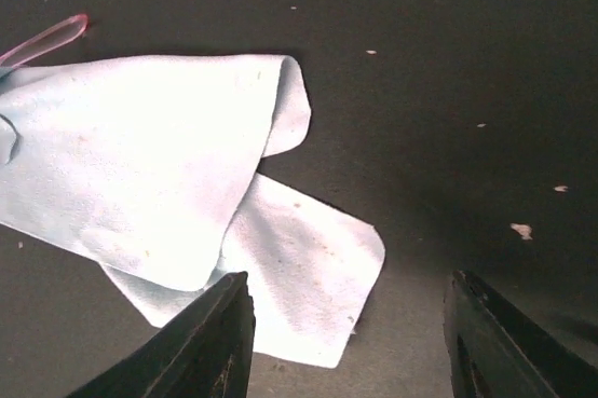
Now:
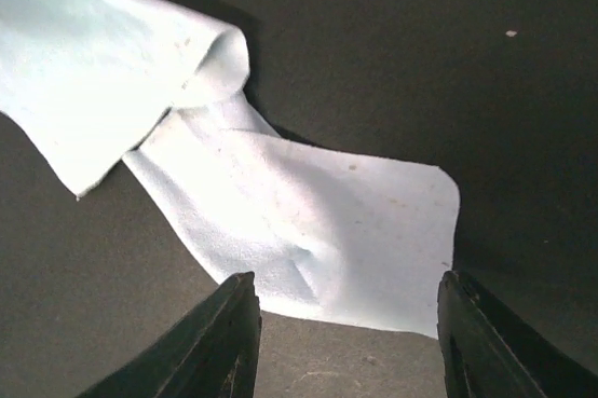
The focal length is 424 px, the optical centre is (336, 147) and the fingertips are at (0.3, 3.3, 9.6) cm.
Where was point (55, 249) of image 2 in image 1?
[3, 297]
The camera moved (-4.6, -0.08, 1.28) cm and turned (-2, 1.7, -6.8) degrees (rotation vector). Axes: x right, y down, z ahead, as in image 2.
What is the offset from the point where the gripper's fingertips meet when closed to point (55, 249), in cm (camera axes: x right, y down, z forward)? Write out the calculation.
Same point in image 1: (3, 297)
Lens distortion: small
Without the rotation = (3, 297) rotated by (2, -1.7, 6.8) degrees = (-29, 242)
Shift in x = -29 - 55 = -84 px
Pixels from centre = -29 - 336 = -365 px
Depth = (focal length · move right - pixels from centre · move ahead) / shift = (424 · (-4.6) - (-365) · 1.28) / (-84) = (-1950.4 - (-467.2)) / (-84) = -1483.2 / (-84) = 17.7 cm
Right of the camera ≈ -11.9 cm
Down from the camera ≈ 4.3 cm
From the fingertips = (right, down, depth) - fingertips = (-11.9, 4.3, 17.7) - (0.3, 3.3, 9.6) = (-12.2, 1.0, 8.1) cm
Between the fingers? no
